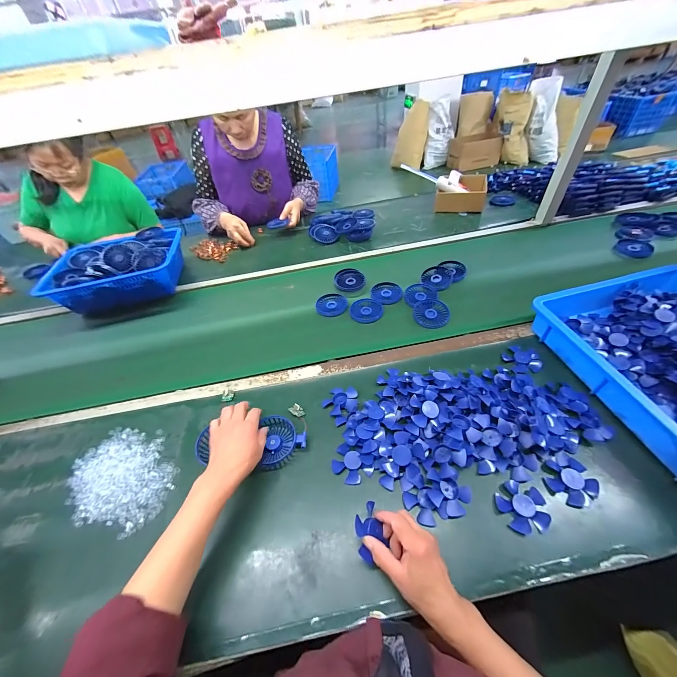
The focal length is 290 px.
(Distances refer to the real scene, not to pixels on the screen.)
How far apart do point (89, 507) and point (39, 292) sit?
622 mm

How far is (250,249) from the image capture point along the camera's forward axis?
109.6 cm

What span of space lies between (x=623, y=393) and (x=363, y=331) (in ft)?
1.652

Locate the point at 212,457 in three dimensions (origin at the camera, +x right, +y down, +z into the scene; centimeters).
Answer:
(-19.1, 18.1, 44.5)

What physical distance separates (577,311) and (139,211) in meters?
1.588

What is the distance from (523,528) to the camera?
42.9cm

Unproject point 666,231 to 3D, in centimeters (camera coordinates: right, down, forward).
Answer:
(103.0, -33.6, 91.9)

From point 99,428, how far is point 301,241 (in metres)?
0.821

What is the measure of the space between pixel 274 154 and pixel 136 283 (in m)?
0.693

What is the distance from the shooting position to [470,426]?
1.654ft

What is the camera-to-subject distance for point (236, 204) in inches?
46.36

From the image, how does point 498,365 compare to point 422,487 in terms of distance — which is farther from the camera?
point 498,365

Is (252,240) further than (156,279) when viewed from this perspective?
Yes

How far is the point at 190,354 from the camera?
71.9 centimetres

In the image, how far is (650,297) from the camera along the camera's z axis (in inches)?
25.55

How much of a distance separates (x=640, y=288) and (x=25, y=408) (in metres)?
1.487

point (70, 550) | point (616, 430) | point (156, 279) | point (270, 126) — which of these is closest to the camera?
point (70, 550)

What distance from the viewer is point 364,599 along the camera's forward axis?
385mm

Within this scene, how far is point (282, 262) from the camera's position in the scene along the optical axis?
1.053 metres

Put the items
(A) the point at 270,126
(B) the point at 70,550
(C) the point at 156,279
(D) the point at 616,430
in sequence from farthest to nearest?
(A) the point at 270,126 > (C) the point at 156,279 > (D) the point at 616,430 > (B) the point at 70,550

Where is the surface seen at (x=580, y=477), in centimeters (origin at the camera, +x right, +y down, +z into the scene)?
(38.4, 22.0, 46.3)

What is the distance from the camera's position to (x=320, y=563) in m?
0.420

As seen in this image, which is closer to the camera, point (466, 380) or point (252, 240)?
point (466, 380)
